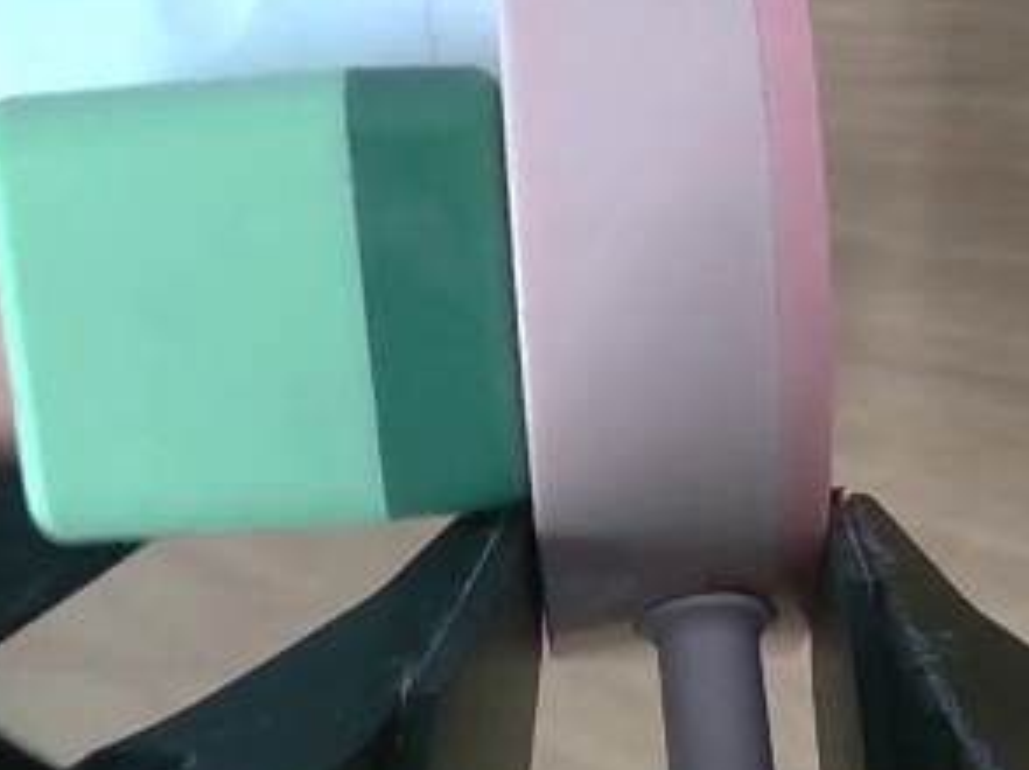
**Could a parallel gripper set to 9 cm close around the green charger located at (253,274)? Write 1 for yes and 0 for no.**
1

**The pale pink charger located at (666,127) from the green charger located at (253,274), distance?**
approximately 3.8 cm

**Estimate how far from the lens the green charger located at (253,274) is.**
approximately 12.0 cm

